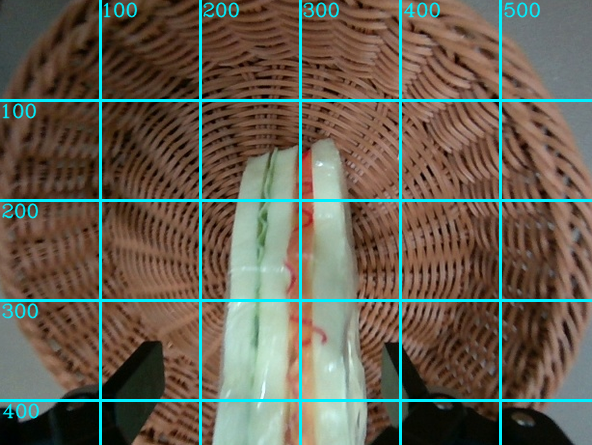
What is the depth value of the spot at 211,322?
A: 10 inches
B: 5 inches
A: 10 inches

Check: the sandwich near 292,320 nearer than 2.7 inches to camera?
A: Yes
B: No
B: No

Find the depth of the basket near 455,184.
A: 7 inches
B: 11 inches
A: 7 inches

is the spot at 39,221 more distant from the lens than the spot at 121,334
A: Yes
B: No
B: No

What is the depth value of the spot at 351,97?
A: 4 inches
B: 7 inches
B: 7 inches

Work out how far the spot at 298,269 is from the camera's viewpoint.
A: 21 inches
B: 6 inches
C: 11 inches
B: 6 inches

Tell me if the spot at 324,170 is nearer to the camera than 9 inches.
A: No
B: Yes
B: Yes

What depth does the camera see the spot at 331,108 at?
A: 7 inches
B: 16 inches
A: 7 inches

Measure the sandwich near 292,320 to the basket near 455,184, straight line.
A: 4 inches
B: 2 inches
A: 4 inches

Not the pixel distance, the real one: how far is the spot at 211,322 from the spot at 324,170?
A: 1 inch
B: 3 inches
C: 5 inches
C: 5 inches

